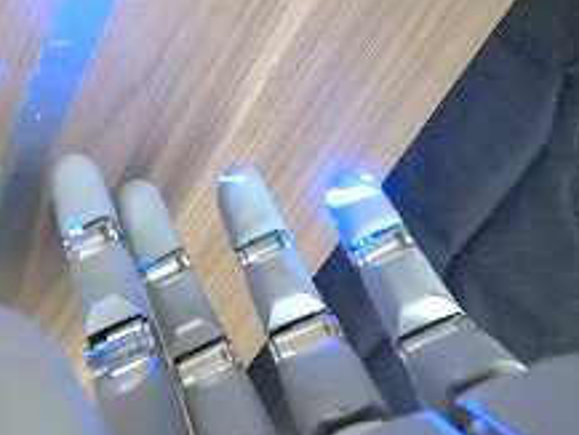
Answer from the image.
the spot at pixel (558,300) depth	394 millimetres
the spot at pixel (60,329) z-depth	247 millimetres
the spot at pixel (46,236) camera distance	211 millimetres
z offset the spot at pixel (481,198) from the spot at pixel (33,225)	218 millimetres
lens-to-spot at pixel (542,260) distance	402 millimetres
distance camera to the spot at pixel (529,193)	411 millimetres
